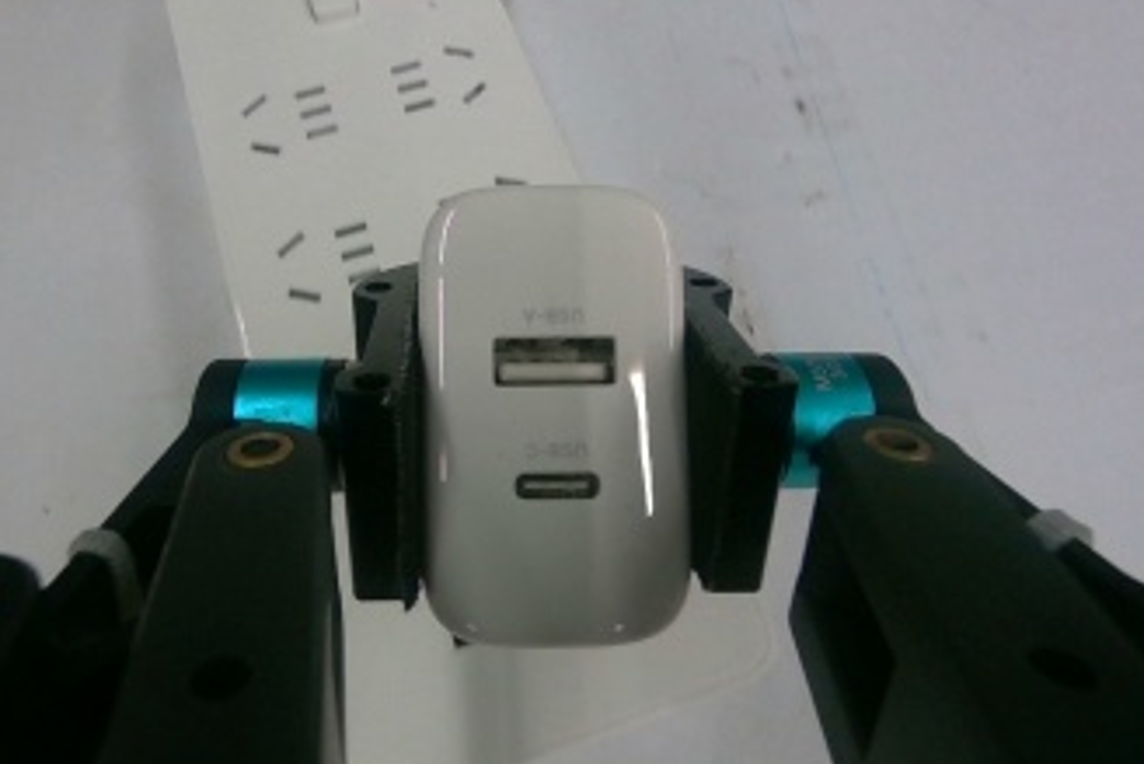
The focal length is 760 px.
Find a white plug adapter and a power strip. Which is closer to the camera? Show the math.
White plug adapter: pixel (549, 277), depth ≈ 10.0 cm
Power strip: pixel (367, 109), depth ≈ 18.8 cm
Depths: 10.0 < 18.8
Closer: white plug adapter
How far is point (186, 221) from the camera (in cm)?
21.2
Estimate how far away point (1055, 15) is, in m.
0.23
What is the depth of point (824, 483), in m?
0.08
